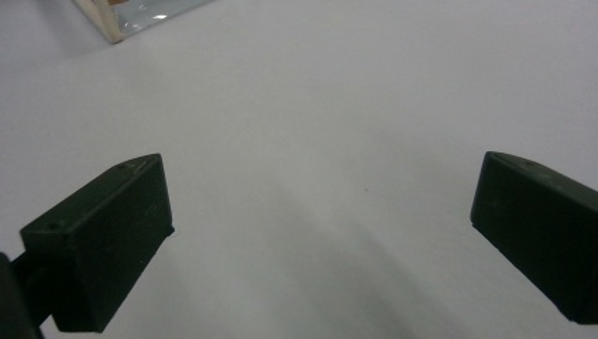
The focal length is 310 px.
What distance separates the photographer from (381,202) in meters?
0.16

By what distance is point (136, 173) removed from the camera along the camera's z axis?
0.244 ft

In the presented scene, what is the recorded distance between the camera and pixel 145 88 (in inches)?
8.81

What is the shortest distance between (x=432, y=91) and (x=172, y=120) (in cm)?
17.1

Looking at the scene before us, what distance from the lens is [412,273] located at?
0.14 metres

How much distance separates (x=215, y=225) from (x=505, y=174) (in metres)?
0.13

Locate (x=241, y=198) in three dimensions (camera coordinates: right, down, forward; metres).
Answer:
(-0.030, 0.016, 0.164)

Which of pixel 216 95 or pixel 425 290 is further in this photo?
pixel 216 95

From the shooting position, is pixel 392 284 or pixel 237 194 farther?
pixel 237 194

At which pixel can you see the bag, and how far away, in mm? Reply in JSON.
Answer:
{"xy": [116, 24], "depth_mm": 252}

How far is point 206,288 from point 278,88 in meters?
0.14

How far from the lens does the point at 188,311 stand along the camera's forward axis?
5.26 inches

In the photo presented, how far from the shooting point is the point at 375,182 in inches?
6.42

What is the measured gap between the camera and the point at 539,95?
0.19m

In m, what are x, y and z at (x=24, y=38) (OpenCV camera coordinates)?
(-0.250, -0.119, 0.279)

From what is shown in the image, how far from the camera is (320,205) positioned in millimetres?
158

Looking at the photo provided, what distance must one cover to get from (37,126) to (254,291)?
0.20 m

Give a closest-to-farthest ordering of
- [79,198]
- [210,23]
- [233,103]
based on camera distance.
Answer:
[79,198]
[233,103]
[210,23]
